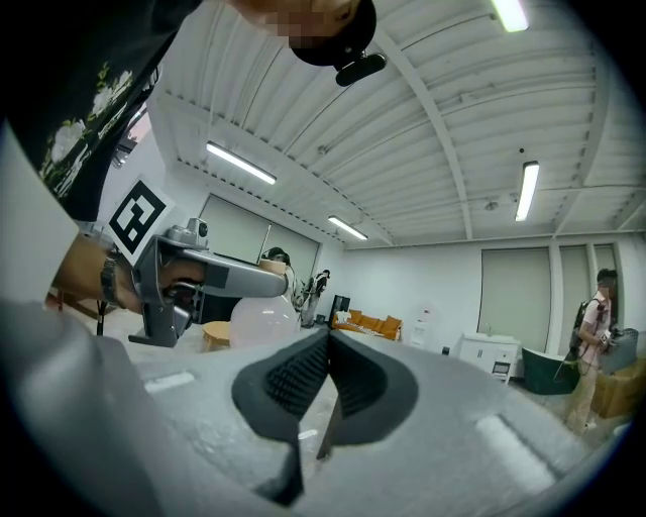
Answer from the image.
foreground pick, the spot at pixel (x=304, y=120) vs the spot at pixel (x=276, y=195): spot at pixel (x=304, y=120)
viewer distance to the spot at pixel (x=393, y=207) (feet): 9.9
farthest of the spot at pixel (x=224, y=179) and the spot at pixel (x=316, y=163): spot at pixel (x=224, y=179)
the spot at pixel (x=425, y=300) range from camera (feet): 11.2
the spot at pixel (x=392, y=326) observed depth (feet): 11.9
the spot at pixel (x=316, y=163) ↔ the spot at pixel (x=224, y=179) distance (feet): 9.1
